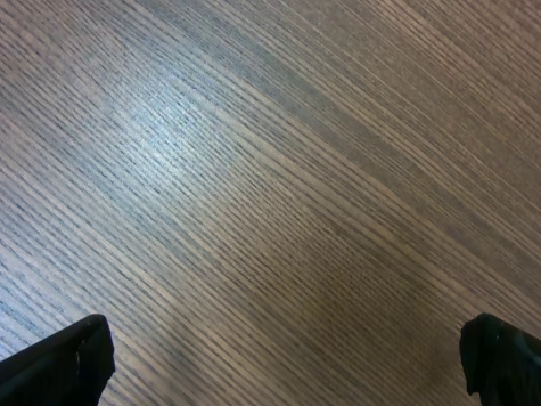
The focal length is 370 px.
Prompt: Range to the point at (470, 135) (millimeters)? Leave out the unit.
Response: 160

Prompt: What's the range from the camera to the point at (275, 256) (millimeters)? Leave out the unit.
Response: 152

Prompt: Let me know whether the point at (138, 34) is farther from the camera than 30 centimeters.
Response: no

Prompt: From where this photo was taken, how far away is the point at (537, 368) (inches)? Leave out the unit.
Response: 2.7

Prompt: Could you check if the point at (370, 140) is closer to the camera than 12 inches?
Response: yes

